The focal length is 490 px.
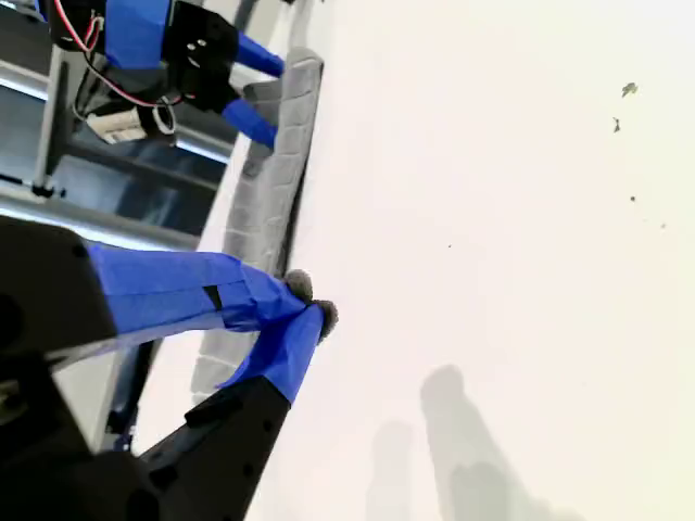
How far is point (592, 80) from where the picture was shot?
13.1 centimetres

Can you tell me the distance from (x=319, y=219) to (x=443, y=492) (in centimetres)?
18.3

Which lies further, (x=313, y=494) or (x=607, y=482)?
(x=313, y=494)

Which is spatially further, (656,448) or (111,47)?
(111,47)

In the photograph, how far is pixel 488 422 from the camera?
5.21 inches

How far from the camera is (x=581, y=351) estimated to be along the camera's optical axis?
113mm

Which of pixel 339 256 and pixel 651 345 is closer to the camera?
pixel 651 345

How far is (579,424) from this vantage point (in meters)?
0.109

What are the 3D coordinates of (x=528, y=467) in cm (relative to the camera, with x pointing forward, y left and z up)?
(11.8, -4.2, -4.9)

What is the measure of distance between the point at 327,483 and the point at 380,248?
9.9cm

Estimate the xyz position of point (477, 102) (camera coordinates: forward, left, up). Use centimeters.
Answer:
(17.7, -4.5, 5.7)

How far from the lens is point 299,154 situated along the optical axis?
0.361 m

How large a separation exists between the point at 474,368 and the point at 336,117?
0.218 meters

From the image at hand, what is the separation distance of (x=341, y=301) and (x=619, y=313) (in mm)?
141

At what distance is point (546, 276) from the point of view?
5.03 inches

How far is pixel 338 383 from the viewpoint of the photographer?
0.212 m

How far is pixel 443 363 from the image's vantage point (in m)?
0.155
